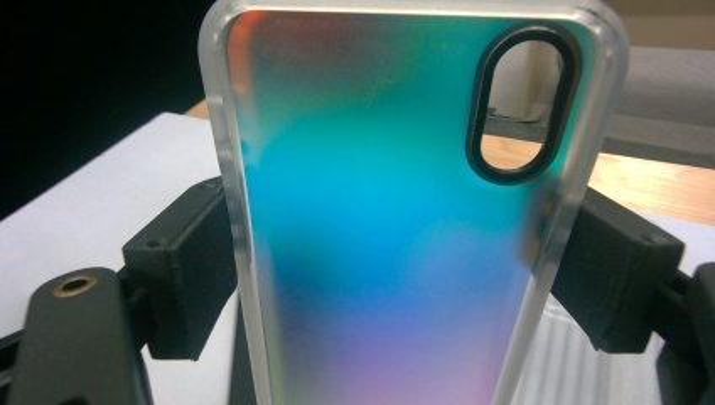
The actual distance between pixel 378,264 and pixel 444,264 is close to 1.5 centimetres.
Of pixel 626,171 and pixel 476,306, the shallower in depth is pixel 476,306.
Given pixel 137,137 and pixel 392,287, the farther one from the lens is pixel 137,137.
